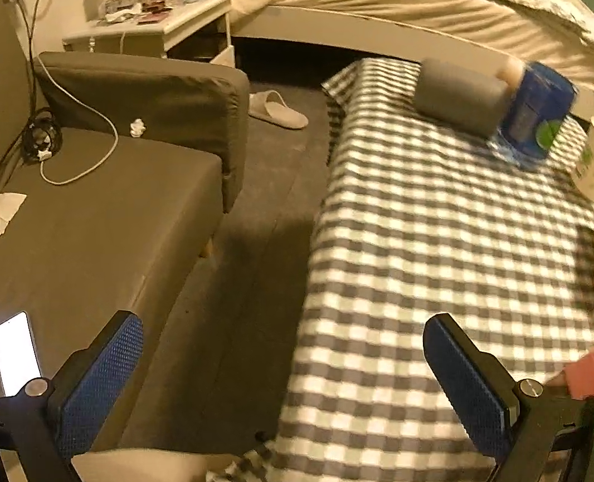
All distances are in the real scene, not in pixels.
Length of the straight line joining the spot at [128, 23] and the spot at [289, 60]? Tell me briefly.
About 91.6 centimeters, straight-line.
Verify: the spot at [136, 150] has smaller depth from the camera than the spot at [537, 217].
Nope.
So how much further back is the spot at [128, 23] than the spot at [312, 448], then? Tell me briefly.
The spot at [128, 23] is 54.0 centimeters farther back.
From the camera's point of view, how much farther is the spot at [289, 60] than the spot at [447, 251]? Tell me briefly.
122.2 centimeters more distance.
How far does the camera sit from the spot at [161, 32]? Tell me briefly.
The depth is 67.9 centimeters.
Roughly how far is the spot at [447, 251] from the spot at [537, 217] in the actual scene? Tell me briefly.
My estimate is 12.7 centimeters.
